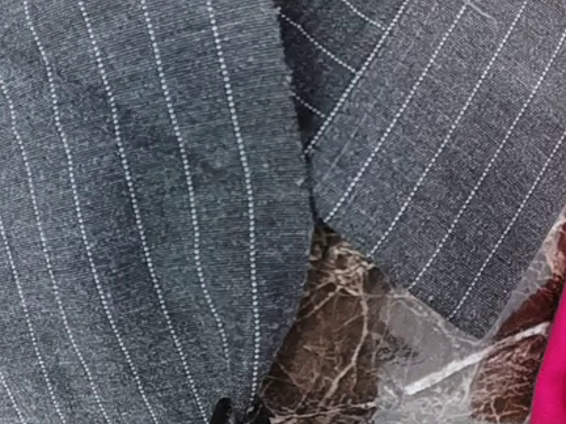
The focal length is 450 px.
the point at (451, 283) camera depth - 9.0 cm
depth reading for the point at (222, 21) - 8.0 cm
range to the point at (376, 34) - 8.3 cm
